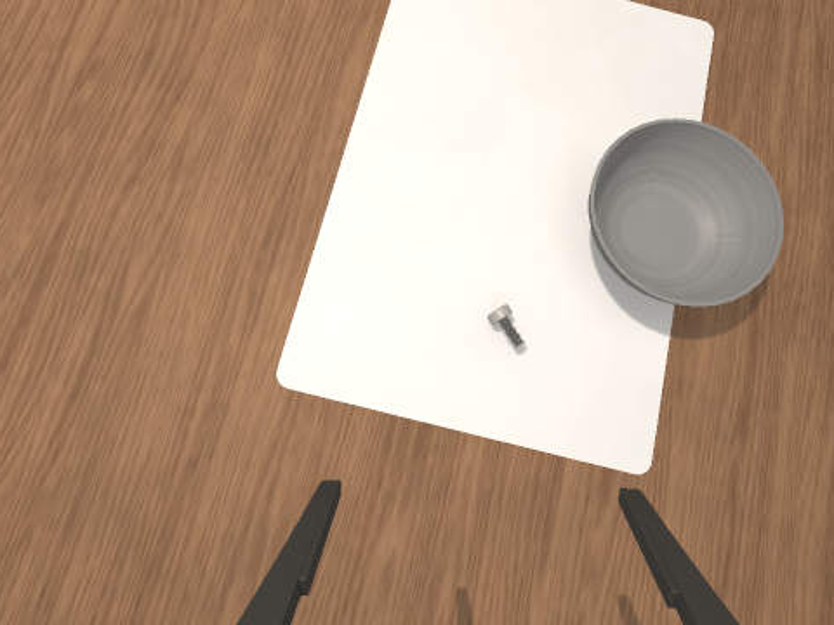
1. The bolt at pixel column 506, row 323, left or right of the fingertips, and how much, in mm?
Approximately 33 mm right.
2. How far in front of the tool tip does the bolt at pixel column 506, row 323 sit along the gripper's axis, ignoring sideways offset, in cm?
23.0 cm or so.
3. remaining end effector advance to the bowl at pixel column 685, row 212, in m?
About 0.300 m along the axis.
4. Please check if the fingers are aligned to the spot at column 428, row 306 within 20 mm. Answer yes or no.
No
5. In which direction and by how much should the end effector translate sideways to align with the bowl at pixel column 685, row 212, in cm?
Looks like 18.8 cm right.
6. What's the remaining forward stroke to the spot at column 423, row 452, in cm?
The spot at column 423, row 452 is 18.8 cm ahead.
